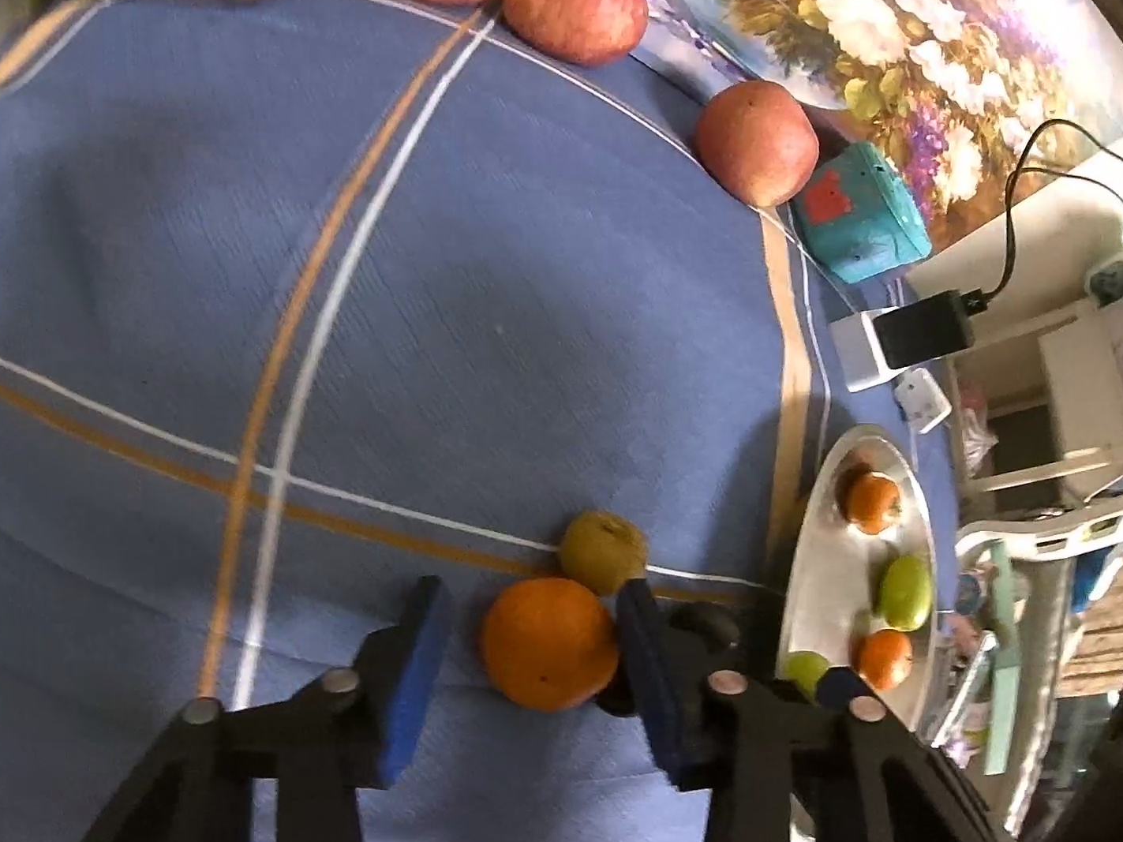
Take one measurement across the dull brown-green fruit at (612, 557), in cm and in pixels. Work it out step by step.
True size: about 2.7 cm
Edges: (565, 530), (644, 576)
Size in the image = sqrt((644 - 565)^2 + (576 - 530)^2) = 91 px
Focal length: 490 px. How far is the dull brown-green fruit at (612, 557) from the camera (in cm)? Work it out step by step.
Distance from the camera = focal length * true size / size in the image = 490 * 2.7 / 91 = 14.5 cm
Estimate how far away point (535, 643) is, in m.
0.111
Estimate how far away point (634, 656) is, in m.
0.101
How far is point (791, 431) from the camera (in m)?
0.212
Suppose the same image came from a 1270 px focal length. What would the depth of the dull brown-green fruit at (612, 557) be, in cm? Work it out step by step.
Distance from the camera = focal length * true size / size in the image = 1270 * 2.7 / 91 = 37.7 cm
